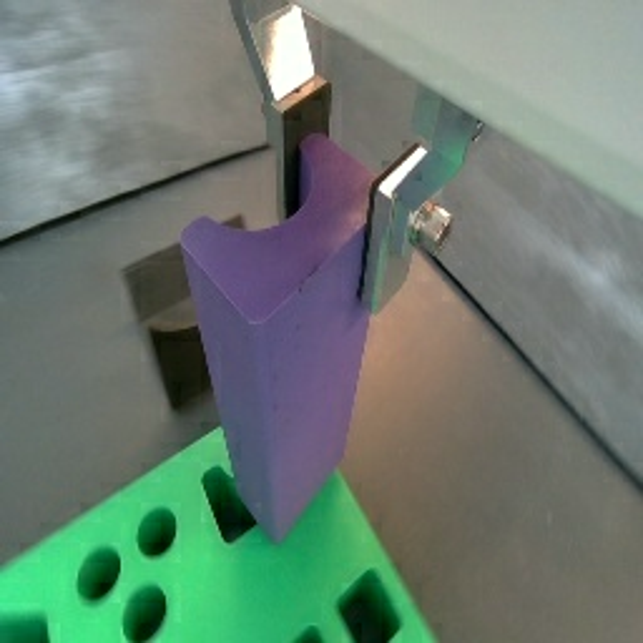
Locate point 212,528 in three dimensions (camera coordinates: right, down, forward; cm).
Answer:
(-5.8, 8.8, 22.4)

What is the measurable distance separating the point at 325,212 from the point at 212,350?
0.175 ft

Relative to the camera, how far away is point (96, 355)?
34.1 cm

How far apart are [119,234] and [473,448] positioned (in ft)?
1.261

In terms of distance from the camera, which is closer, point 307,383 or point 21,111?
point 307,383

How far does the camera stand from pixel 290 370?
0.132 m

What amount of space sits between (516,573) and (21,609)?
0.296 meters

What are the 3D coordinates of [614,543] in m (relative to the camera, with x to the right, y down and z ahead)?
(0.216, 0.119, 0.281)

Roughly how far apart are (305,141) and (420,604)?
0.759 feet

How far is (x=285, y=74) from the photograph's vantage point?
0.421 feet

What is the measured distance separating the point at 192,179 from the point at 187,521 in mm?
343

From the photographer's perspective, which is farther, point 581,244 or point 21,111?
point 21,111

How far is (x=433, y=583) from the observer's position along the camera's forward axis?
26.1 cm

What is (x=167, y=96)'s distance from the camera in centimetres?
46.0

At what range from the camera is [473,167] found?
40.2cm

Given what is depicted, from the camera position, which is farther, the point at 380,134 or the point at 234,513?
the point at 380,134

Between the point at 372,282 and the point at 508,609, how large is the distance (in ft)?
0.737

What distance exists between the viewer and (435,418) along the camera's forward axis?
0.327m

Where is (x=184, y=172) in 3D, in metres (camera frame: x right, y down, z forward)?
(-0.160, -0.141, 0.485)

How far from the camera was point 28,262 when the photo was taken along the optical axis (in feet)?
1.293

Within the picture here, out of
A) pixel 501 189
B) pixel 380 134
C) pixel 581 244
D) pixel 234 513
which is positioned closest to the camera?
pixel 234 513

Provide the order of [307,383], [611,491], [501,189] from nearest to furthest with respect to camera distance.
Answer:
1. [307,383]
2. [611,491]
3. [501,189]

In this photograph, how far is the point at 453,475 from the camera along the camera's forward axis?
301 mm
